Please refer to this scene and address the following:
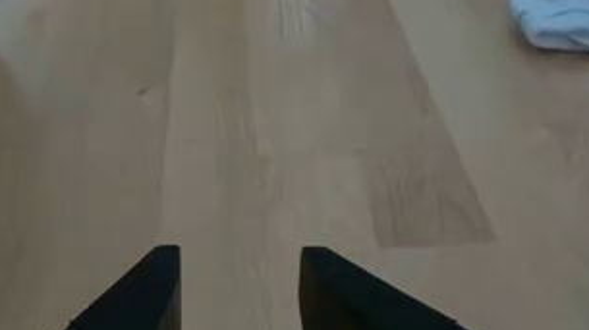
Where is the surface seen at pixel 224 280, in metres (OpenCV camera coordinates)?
(-0.026, 0.043, 0.232)

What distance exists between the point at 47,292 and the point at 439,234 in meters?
0.151

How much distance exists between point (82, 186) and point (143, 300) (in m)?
0.206

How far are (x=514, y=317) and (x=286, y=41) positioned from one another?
19.6 cm

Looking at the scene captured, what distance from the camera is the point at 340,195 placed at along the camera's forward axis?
0.870 ft

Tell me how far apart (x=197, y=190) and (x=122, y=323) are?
0.197 meters

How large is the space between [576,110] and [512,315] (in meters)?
0.122

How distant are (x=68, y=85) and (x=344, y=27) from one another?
158 millimetres

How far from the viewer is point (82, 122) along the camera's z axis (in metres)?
0.306

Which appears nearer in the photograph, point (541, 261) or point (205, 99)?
point (541, 261)

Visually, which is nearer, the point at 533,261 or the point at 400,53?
the point at 533,261

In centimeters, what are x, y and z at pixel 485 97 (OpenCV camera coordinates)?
(8.7, -3.2, 31.3)

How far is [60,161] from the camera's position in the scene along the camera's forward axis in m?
0.284

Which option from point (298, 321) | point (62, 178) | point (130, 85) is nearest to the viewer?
point (298, 321)

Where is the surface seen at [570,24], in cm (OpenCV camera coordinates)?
(13.1, -6.8, 33.1)

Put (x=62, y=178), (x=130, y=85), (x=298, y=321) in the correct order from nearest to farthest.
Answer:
(x=298, y=321), (x=62, y=178), (x=130, y=85)

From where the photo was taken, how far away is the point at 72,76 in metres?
0.339

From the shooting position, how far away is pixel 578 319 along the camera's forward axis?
0.725 feet

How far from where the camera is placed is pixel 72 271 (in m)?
0.235

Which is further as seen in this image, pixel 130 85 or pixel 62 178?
pixel 130 85

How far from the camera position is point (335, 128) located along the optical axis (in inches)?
11.74

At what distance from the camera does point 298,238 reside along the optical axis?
0.248 metres

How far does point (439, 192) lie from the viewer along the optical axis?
0.266 metres
